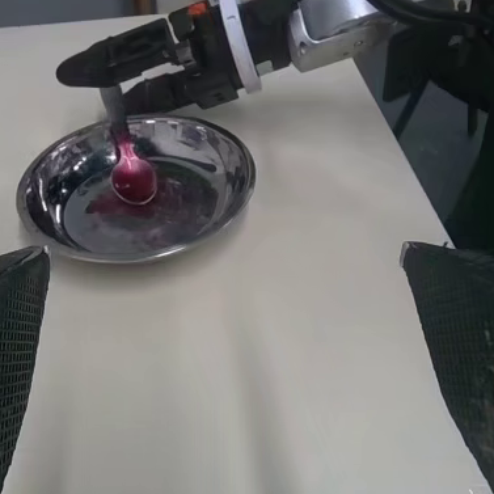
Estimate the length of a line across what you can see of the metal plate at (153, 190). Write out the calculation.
Actual size ~ 13.7 cm
Edge pixels: (17, 190), (252, 190)
Size in the image = 252 - 17 = 235 px
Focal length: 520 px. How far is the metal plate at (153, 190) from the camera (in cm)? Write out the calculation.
Depth = focal length * actual size / size in the image = 520 * 13.7 / 235 = 30.3 cm
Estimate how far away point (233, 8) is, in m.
0.310
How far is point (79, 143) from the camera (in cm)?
33.7
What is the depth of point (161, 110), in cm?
37.0
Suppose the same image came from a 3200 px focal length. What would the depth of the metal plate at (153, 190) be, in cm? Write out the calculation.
Depth = focal length * actual size / size in the image = 3200 * 13.7 / 235 = 186.6 cm
